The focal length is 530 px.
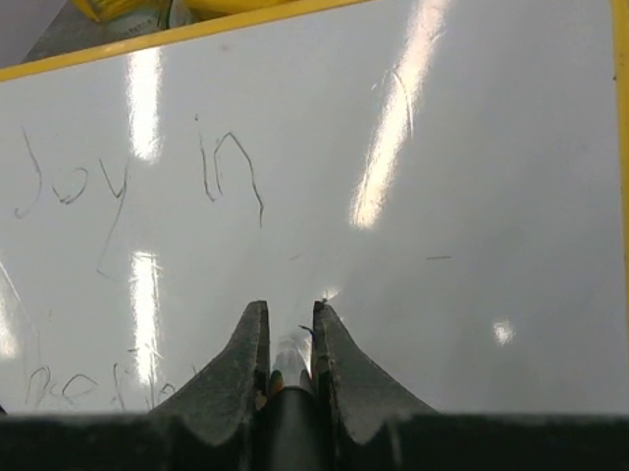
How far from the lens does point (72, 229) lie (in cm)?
25.5

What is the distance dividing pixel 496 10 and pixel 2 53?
2.380 feet

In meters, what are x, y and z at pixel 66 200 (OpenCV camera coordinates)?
(-0.121, -0.017, 0.255)

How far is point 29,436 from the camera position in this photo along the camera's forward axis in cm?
3.4

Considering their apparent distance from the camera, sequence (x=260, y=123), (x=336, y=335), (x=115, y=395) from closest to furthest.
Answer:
(x=336, y=335) → (x=260, y=123) → (x=115, y=395)

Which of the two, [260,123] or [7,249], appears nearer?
[260,123]

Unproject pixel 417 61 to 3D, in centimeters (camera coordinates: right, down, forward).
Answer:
(3.9, -6.6, 20.5)

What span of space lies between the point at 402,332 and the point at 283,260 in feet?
0.189

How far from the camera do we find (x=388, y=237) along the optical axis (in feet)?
0.703

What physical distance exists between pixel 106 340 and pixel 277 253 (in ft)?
0.328

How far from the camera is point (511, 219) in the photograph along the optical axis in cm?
20.1

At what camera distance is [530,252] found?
20.0 cm

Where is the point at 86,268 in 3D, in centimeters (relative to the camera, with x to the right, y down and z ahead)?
(-11.1, 1.6, 25.5)

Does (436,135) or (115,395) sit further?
(115,395)

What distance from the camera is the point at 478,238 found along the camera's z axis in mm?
205

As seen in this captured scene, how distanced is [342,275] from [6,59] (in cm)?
70.3

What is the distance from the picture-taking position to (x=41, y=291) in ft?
0.866

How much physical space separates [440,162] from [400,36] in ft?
0.166

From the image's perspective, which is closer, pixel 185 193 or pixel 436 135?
pixel 436 135

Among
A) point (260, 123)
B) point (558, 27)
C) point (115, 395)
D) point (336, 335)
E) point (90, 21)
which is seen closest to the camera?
point (336, 335)

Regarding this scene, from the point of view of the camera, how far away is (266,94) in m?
0.223

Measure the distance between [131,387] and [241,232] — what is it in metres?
0.097

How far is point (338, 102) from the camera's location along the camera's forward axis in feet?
0.706
